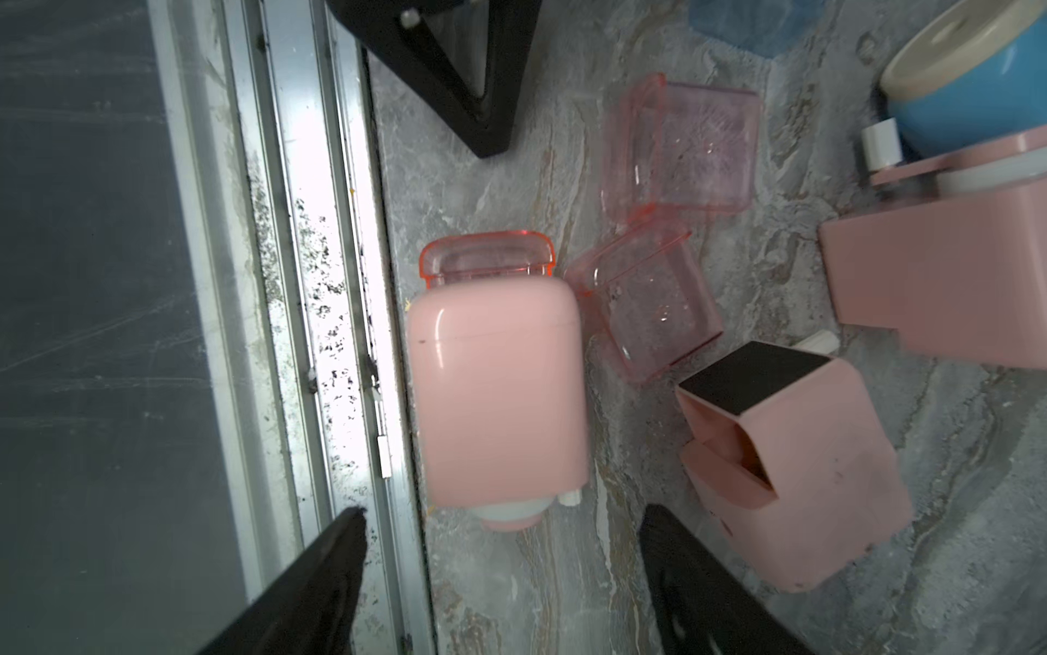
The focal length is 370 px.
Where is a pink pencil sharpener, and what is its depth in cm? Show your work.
Position in the image: (497, 396)
Edges: (412, 390), (583, 373)
Apparent size = √((583 - 412)² + (390 - 373)²) = 172 px
True size ≈ 5.7 cm
Depth = focal length × true size / apparent size = 370 × 5.7 / 172 = 12.3 cm
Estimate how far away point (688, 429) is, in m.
0.201
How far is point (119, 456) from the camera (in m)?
0.175
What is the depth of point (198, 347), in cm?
17.3
